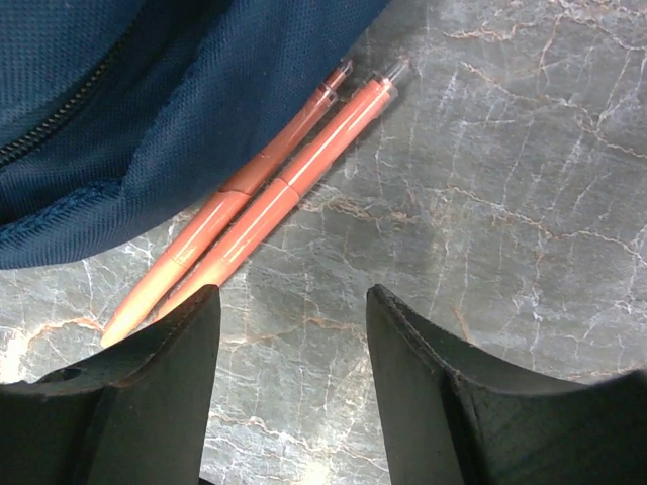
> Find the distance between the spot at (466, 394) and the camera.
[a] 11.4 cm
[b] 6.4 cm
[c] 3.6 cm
b
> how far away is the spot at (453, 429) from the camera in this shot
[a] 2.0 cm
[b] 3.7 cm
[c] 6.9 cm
c
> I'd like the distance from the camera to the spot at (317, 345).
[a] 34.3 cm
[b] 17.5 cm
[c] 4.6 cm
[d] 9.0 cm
b
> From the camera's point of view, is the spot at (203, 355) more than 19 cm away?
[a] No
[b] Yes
a
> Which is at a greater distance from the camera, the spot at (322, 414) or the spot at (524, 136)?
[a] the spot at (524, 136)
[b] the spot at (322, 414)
b
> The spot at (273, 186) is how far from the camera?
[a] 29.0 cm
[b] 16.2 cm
b
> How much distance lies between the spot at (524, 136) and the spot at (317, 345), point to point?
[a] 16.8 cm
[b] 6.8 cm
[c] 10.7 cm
c
